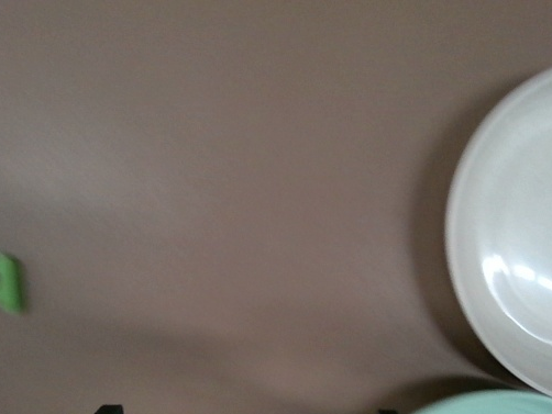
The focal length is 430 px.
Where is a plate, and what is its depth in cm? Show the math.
Location: (536, 225)
Endpoints: (535, 77), (535, 387)
Span in pixels = 387 − 77 = 310 px
Physical span ≈ 17.3 cm
Depth = focal length × physical span / span in pixels = 430 × 17.3 / 310 = 24.0 cm
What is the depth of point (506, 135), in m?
0.245
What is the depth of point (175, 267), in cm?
25.2
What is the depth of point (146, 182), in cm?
25.0
